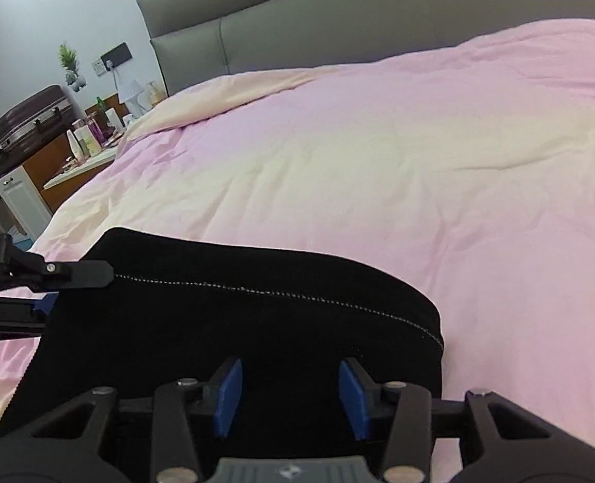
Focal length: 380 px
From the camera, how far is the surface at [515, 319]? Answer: 24.2 cm.
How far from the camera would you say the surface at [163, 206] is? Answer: 53.5 cm.
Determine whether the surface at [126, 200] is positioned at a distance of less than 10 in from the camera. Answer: No.
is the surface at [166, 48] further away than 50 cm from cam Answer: Yes.
